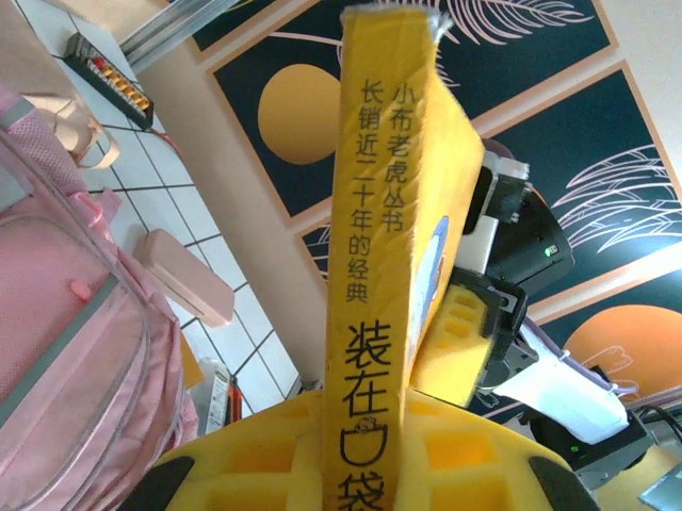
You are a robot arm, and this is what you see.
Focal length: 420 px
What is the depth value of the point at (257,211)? 820 mm
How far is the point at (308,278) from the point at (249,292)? 123 mm
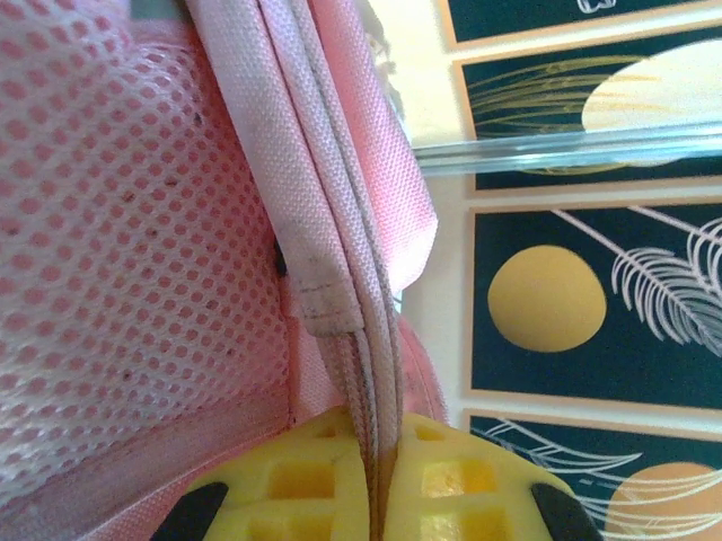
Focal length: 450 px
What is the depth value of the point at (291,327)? 117 mm
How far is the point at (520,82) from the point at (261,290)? 628 mm
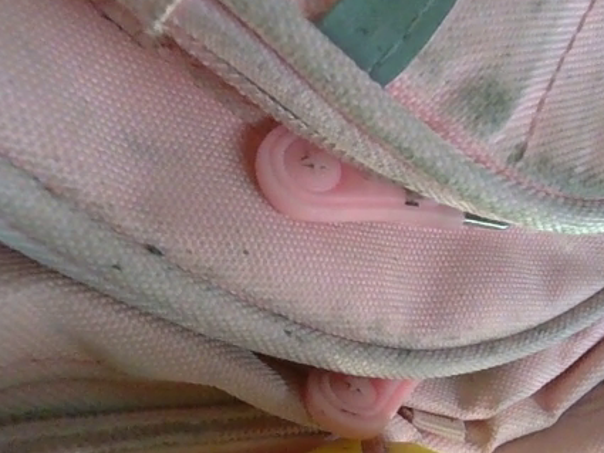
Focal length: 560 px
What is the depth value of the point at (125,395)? 89 mm
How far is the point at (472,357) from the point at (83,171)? 67 mm
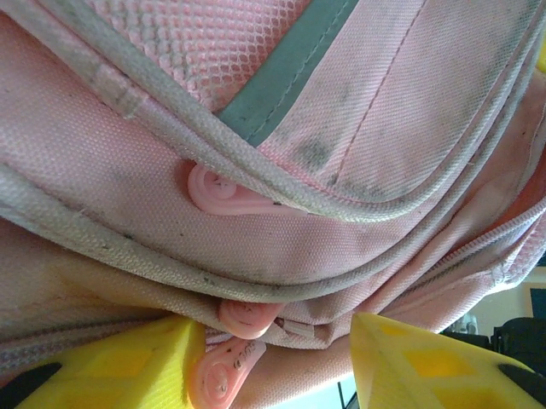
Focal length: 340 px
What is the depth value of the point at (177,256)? 74 mm
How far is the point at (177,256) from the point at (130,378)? 25 mm
